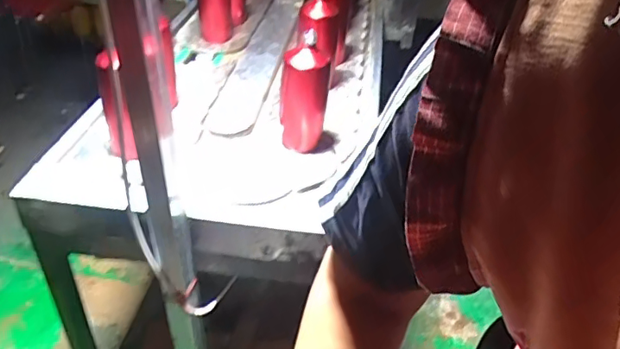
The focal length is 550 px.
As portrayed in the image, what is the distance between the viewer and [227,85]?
3.867 ft

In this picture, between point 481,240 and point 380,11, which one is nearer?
point 481,240

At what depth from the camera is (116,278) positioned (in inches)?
60.98

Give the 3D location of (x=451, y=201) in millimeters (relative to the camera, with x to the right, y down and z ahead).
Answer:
(67, 13, 259)

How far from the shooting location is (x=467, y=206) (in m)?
0.253

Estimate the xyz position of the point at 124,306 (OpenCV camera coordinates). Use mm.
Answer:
(-523, 372, 1544)

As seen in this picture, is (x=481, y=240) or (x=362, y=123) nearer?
(x=481, y=240)

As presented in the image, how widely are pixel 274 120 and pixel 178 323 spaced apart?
0.420 meters

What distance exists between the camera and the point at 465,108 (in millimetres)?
235

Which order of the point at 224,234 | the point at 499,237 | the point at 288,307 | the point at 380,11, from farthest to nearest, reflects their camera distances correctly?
1. the point at 380,11
2. the point at 288,307
3. the point at 224,234
4. the point at 499,237

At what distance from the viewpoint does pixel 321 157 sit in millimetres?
965

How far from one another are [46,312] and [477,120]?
1.500m

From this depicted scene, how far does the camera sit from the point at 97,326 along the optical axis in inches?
59.16

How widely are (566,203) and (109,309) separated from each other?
1.499 m

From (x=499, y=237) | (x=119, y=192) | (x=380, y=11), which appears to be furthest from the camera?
(x=380, y=11)

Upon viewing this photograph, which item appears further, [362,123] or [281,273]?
[362,123]

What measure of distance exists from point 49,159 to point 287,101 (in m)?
0.423

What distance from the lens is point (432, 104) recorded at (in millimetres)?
237

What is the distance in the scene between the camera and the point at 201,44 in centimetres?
135.8

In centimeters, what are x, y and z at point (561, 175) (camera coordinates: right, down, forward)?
(10.2, 0.1, 22.2)

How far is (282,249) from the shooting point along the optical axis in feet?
2.693

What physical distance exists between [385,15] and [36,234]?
112.0 centimetres

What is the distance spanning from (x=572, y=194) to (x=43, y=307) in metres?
1.549
